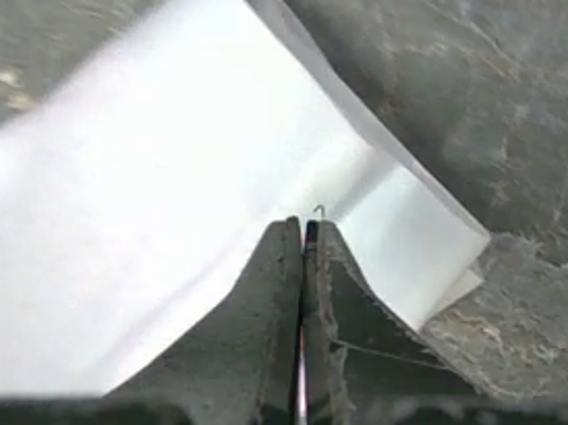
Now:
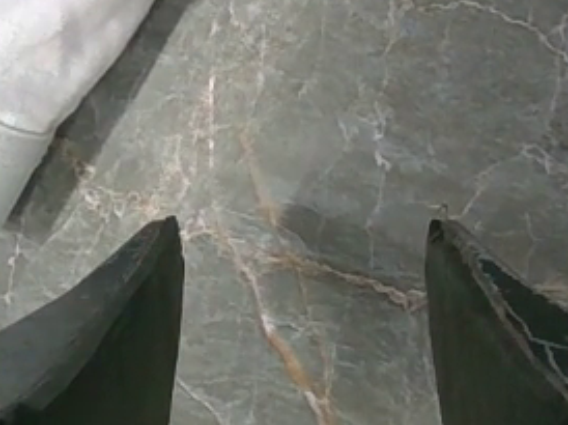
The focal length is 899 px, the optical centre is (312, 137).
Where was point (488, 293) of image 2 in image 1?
on the gripper
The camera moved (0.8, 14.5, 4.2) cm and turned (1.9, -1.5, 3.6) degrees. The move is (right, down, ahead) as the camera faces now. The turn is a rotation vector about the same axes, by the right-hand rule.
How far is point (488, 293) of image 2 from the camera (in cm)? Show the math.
Match in image 1: it moves with the camera, so can't triangulate
Depth by eye ~ 10.8 cm
